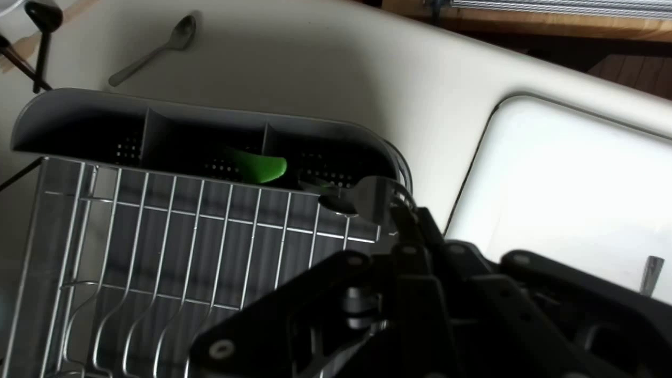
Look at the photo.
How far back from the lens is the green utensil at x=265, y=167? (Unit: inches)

11.0 in, roughly.

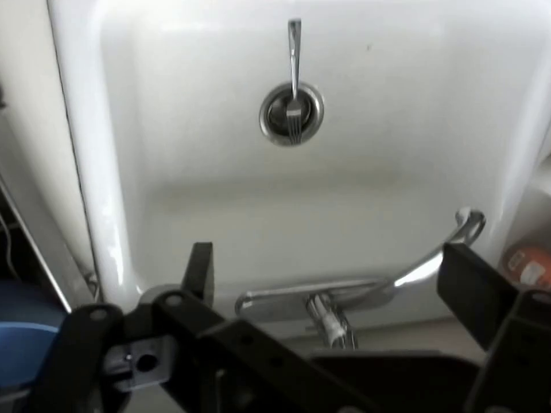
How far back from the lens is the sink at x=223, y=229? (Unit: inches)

28.4 in, roughly.

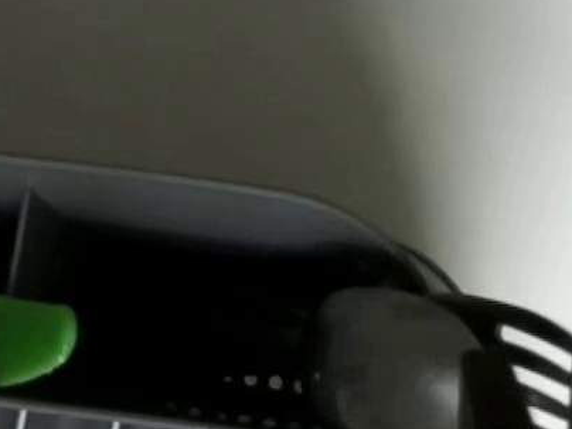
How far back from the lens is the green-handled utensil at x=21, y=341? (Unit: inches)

8.7 in, roughly.

